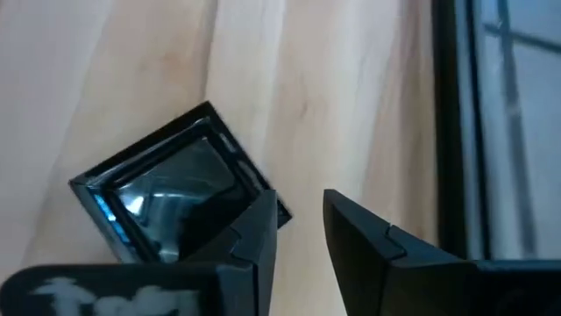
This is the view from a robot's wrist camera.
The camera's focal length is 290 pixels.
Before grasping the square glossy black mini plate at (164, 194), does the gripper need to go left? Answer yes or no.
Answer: yes
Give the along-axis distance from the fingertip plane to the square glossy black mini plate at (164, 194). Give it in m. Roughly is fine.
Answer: 0.01
